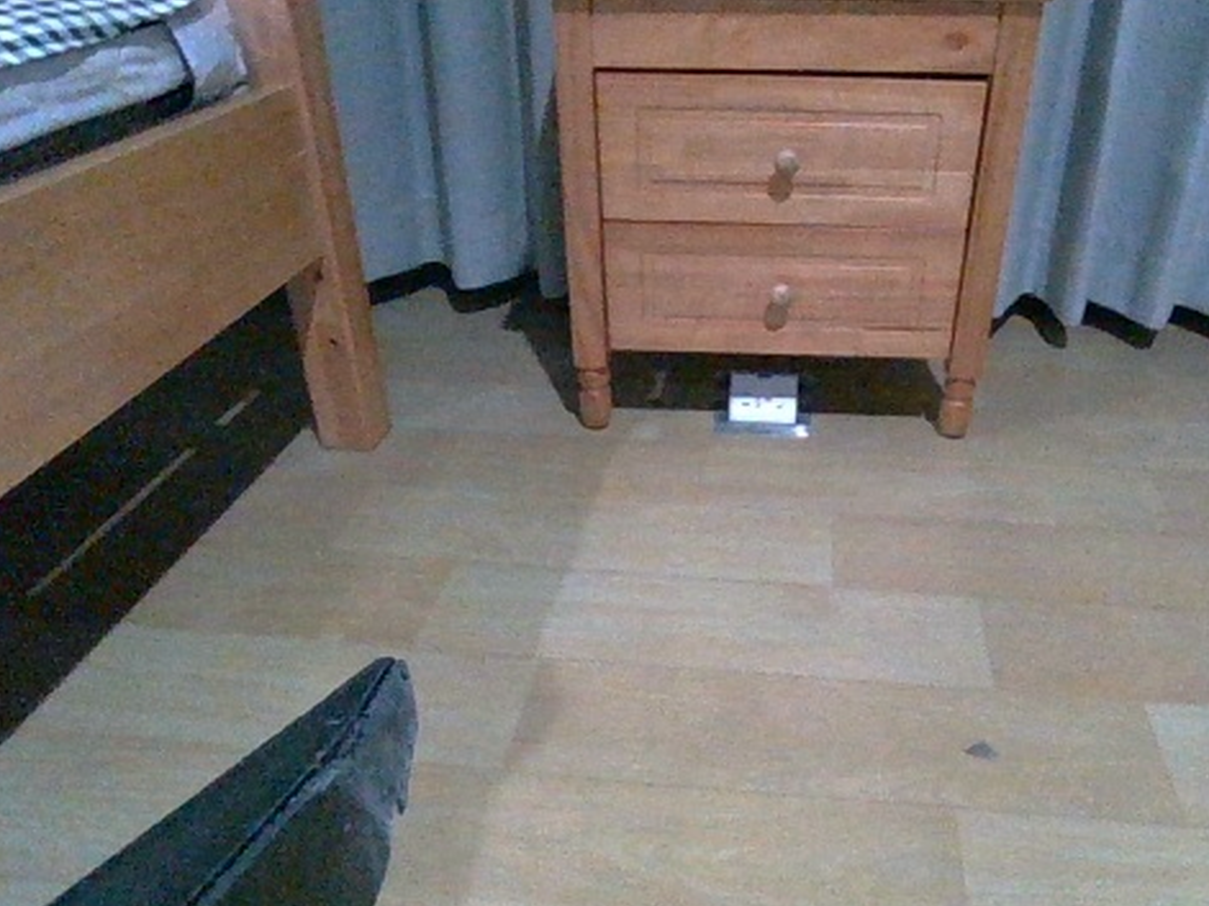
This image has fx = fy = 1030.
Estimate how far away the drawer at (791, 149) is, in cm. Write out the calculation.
True span ≈ 37.2 cm
Edges: (599, 143), (977, 155)
Span in the image = √((977 - 599)² + (155 - 143)²) = 378 px
Distance from the camera = focal length × true span / span in the image = 1030 × 37.2 / 378 = 101.4 cm
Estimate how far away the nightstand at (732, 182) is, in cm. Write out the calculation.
True span ≈ 44.5 cm
Edges: (564, 179), (1010, 188)
Span in the image = √((1010 - 564)² + (188 - 179)²) = 446 px
Distance from the camera = focal length × true span / span in the image = 1030 × 44.5 / 446 = 102.8 cm
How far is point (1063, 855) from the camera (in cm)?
70.3
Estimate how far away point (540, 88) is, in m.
1.25
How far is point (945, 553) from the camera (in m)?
1.02
